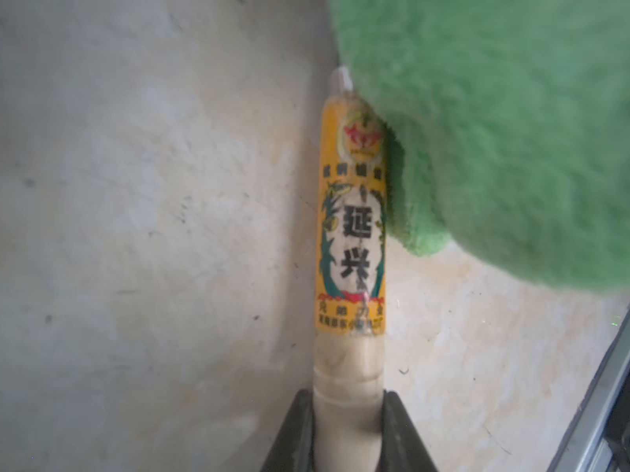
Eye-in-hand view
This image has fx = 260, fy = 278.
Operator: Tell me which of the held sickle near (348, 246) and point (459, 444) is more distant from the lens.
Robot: Point (459, 444)
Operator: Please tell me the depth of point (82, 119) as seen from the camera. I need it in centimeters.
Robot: 7.1 cm
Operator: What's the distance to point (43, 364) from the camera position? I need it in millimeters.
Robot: 68 mm
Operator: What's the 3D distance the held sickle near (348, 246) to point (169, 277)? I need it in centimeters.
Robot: 5.1 cm
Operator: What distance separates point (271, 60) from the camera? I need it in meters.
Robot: 0.086 m
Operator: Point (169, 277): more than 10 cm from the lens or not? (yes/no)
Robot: No
